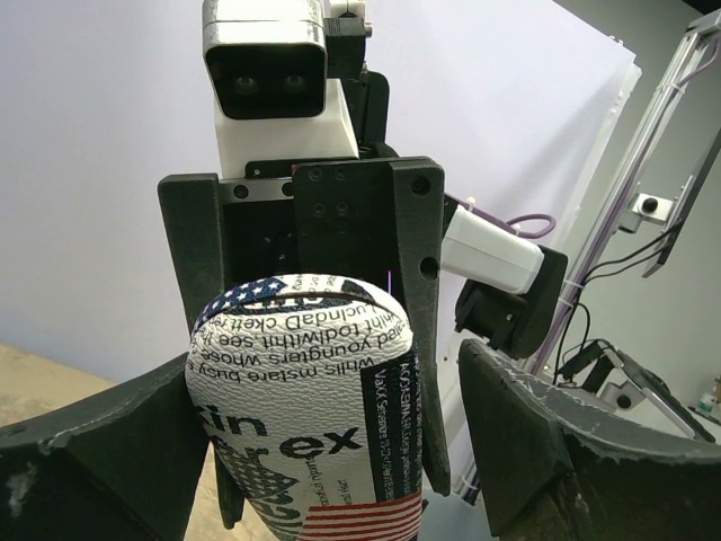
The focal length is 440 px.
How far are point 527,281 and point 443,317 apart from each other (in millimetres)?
330

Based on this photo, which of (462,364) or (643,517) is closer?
(643,517)

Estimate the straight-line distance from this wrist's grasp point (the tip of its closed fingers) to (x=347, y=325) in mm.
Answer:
50

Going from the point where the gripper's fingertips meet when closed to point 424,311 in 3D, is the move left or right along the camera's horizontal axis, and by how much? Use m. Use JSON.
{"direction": "right", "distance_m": 0.030}

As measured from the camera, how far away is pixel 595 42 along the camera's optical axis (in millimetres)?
734

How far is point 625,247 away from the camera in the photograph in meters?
0.757

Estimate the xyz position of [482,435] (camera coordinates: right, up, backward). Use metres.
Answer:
(0.032, -0.044, -0.118)

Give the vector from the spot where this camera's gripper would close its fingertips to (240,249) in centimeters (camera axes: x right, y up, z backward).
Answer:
(-4.6, 3.6, -4.2)

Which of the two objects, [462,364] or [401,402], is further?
[462,364]

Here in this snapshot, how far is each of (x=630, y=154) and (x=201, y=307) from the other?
73.6 cm

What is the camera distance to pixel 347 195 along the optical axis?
0.181m

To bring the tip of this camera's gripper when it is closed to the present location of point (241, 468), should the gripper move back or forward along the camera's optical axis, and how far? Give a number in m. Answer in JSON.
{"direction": "back", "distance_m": 0.030}

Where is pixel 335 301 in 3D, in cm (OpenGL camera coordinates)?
(-0.7, -0.6, -10.1)

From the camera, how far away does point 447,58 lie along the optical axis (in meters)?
0.708

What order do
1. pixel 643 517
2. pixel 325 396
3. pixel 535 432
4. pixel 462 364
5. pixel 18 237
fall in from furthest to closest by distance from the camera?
pixel 18 237 → pixel 462 364 → pixel 325 396 → pixel 535 432 → pixel 643 517

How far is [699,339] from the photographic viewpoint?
2.069 metres

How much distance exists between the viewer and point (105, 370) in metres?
0.744

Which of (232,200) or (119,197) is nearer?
(232,200)

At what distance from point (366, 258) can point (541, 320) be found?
34.9 cm

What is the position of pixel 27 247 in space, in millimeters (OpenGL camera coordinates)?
(-549, 44, -702)

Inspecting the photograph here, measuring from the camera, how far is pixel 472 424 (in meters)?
0.130

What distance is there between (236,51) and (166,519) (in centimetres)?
13.8

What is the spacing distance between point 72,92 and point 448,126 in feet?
1.961

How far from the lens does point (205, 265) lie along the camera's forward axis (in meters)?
0.163

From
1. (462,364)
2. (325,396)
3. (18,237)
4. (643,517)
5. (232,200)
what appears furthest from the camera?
(18,237)

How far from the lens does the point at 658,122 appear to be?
664 millimetres

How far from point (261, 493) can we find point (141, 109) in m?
0.723
